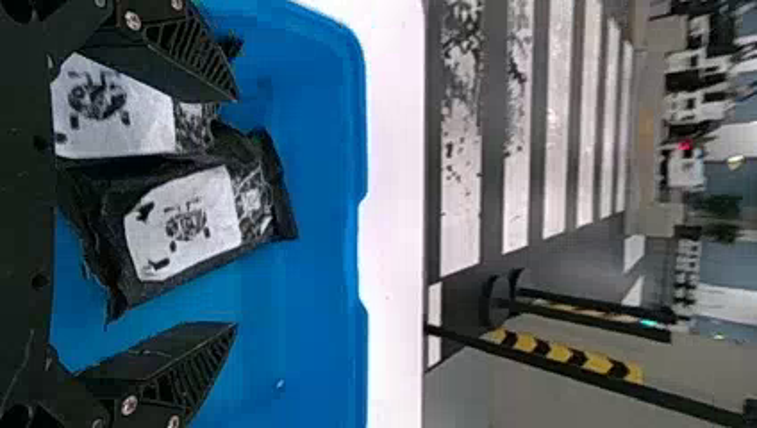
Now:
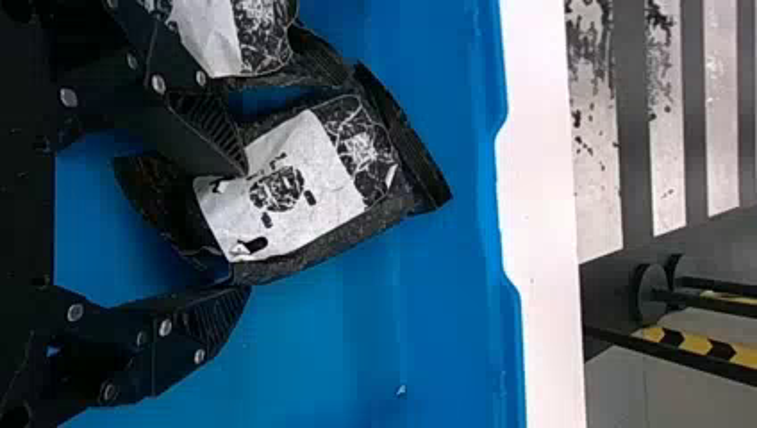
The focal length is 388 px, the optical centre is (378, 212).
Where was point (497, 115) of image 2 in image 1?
[360, 190]
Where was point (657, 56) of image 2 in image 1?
[515, 104]
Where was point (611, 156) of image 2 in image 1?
[475, 183]
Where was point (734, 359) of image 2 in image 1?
[549, 354]
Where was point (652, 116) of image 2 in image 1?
[506, 154]
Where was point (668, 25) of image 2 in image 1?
[523, 81]
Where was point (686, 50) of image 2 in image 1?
[535, 103]
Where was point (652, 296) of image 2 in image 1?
[499, 304]
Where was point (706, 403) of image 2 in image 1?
[529, 391]
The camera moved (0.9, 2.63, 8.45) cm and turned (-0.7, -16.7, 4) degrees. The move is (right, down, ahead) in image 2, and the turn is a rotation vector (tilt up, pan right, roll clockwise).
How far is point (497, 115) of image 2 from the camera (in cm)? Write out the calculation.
Same point in image 1: (360, 190)
Lens distortion: small
With the camera's turn undone = (360, 190) rotated by (0.7, 16.7, -4) degrees = (473, 182)
Disparity in y = 182 − 115 = 67 px
Pixels from centre = 182 − 212 = -30 px
Depth = (focal length × move down − pixels from centre × move ahead) / disparity = (388 × 2.63 − (-30) × 8.45) / 67 = (1020.44 − (-253.5)) / 67 = 1273.94 / 67 = 19.0 cm
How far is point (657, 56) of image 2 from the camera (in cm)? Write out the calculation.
Same point in image 1: (515, 104)
Lens distortion: small
With the camera's turn undone = (515, 104) rotated by (0.7, 16.7, -4) degrees = (652, 65)
Disparity in y = 65 − 56 = 9 px, too small to triangulate
Depth ≈ 200.7 cm
